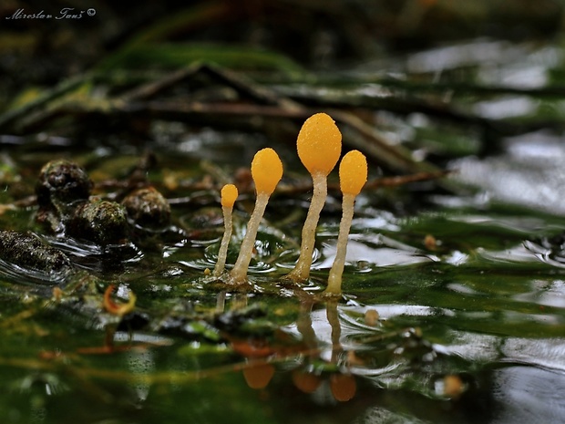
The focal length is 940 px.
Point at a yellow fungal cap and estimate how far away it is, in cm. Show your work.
Location: (319, 144)
Endpoints: (319, 113), (319, 171)
Size in pixels = 171 - 113 = 58 px
Actual size ≈ 1.1 cm
Distance = focal length · actual size / size in pixels = 940 · 1.1 / 58 = 17.8 cm
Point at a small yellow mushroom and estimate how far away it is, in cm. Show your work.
Location: (320, 166)
Endpoints: (302, 281), (323, 113)
Size in pixels = √((323 - 302)² + (281 - 113)²) = 169 px
Actual size ≈ 3.1 cm
Distance = focal length · actual size / size in pixels = 940 · 3.1 / 169 = 17.2 cm
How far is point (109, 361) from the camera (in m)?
0.144
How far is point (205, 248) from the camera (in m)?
0.194
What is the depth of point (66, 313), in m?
0.156
